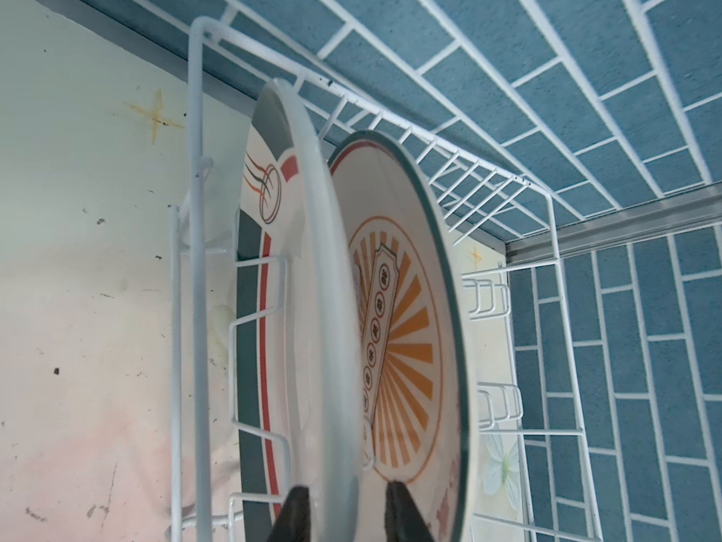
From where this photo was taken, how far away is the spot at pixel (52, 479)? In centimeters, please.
around 17.0 cm
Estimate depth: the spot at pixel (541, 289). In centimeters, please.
around 59.0 cm
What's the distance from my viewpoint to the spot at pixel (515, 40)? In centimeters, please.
around 25.8 cm
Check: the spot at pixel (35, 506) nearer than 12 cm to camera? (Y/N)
N
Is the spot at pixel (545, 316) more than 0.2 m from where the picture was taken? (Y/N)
Y
